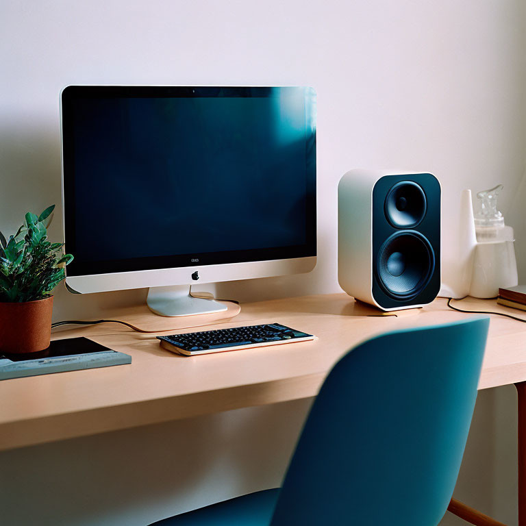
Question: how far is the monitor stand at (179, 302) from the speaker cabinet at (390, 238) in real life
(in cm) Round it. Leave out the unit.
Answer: 43

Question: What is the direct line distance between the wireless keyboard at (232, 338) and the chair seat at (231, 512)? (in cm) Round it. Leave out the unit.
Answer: 30

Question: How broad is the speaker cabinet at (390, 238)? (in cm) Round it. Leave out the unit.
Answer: 20

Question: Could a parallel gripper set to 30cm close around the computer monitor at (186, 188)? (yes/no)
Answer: no

